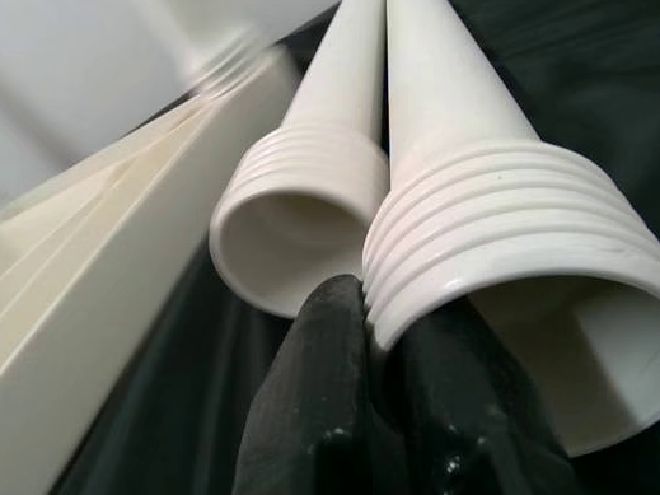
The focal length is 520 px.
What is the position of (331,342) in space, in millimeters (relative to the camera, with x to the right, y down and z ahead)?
(0, 12, 67)

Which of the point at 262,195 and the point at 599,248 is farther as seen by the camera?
the point at 262,195

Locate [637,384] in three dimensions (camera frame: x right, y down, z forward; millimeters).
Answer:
(49, 22, 81)

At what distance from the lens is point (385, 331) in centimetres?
7.1

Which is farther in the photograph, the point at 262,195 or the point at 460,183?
the point at 262,195

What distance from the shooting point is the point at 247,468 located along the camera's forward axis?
61 mm

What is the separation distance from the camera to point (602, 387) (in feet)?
0.28

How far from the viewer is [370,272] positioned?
0.266 ft

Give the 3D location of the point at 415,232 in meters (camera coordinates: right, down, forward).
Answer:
(0.012, -0.002, 0.074)

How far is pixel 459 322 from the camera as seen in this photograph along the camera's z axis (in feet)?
0.21

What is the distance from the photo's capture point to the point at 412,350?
0.07m

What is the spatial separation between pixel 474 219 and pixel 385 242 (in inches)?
0.60

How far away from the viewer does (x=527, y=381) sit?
0.06m

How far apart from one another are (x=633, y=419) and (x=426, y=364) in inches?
1.62

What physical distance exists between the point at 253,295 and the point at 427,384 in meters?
0.06

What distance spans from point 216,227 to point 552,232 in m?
0.07

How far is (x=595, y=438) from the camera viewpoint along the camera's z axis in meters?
0.08

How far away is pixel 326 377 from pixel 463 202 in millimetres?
31

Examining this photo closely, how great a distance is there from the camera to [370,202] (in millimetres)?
104

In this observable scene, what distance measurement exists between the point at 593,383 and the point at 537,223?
0.119ft
